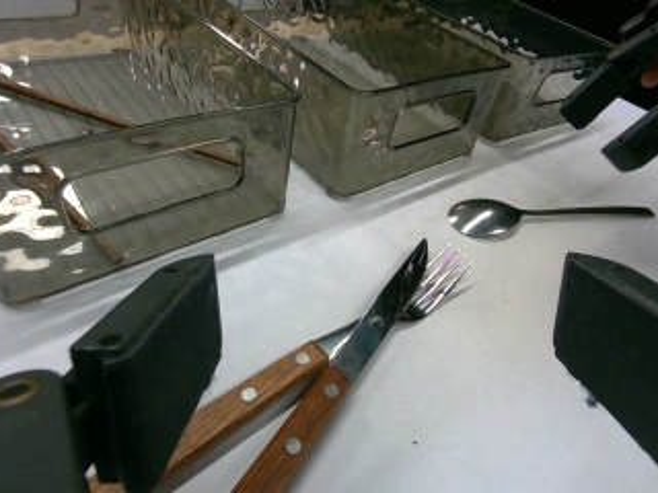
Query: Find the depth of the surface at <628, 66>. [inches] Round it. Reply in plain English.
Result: Estimated at 11 inches.
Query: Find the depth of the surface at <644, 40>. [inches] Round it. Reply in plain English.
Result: Estimated at 10 inches.
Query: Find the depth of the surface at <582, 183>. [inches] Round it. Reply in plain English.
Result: Estimated at 14 inches.
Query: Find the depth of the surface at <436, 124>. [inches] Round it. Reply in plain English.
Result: Estimated at 15 inches.
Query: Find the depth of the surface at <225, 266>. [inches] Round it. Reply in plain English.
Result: Estimated at 9 inches.
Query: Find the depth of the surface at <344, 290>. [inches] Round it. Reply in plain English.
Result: Estimated at 9 inches.
